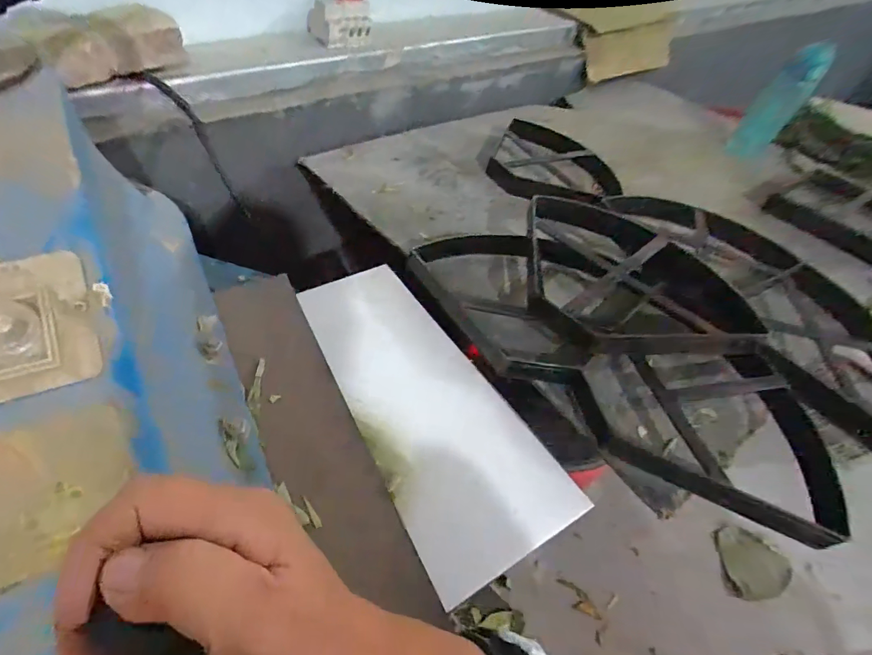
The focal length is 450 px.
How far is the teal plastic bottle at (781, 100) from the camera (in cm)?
96.3
